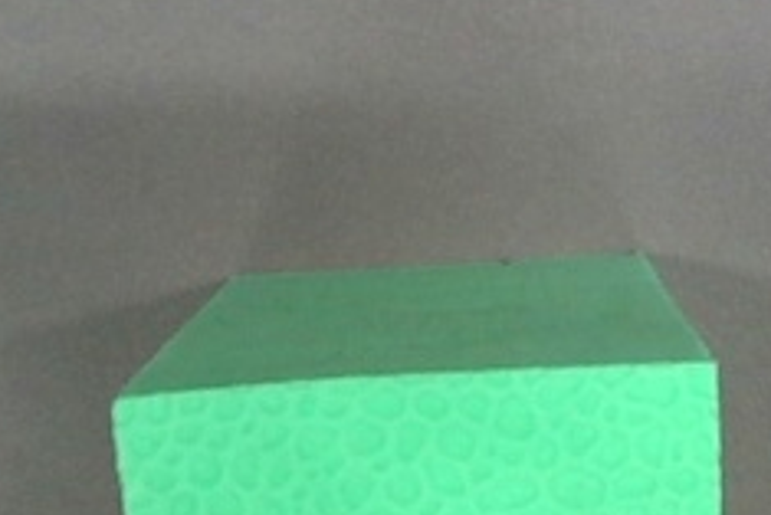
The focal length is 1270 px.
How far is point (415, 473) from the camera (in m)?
0.128
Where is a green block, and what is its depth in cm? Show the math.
Position in the image: (441, 470)
Edges: (122, 494), (718, 459)
Apparent size = √((718 - 122)² + (494 - 459)²) = 597 px
Actual size ≈ 6.0 cm
Distance from the camera = focal length × actual size / apparent size = 1270 × 6.0 / 597 = 12.8 cm
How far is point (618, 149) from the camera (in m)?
0.185
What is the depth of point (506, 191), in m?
0.185
